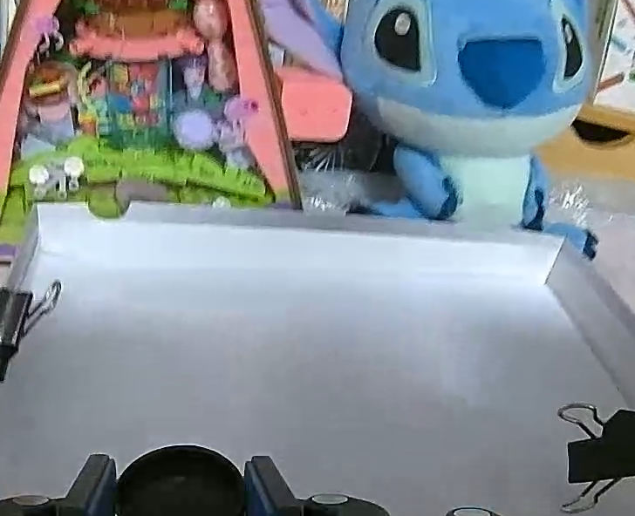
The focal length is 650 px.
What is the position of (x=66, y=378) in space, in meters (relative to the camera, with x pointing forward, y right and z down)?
(0.237, -0.097, 0.047)

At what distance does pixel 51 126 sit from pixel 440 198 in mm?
213

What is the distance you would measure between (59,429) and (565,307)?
0.282m

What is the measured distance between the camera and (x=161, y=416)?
9.26 inches

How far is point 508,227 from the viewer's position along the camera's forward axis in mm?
380

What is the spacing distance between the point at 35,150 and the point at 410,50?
0.196 m

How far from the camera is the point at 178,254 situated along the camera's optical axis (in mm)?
313

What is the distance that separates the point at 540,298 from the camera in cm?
36.4

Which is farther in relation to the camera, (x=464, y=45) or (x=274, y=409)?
(x=464, y=45)

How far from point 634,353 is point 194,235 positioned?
0.767 feet

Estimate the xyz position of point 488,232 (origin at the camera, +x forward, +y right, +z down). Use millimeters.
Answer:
(360, 97, -15)

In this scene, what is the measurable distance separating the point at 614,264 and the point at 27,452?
1.304 ft

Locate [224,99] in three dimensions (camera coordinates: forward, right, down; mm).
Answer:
(307, -43, -77)

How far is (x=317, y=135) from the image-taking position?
35.5 cm

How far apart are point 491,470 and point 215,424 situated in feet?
0.371

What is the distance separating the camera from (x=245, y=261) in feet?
1.056

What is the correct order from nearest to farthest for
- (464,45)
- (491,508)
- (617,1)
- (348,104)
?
(491,508)
(464,45)
(348,104)
(617,1)

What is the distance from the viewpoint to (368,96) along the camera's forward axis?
0.348 meters

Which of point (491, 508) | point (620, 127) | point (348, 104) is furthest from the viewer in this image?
point (620, 127)

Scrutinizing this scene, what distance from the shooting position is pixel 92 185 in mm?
310

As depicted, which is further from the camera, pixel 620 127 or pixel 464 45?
pixel 620 127

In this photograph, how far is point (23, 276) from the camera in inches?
10.42

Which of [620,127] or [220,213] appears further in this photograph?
[620,127]
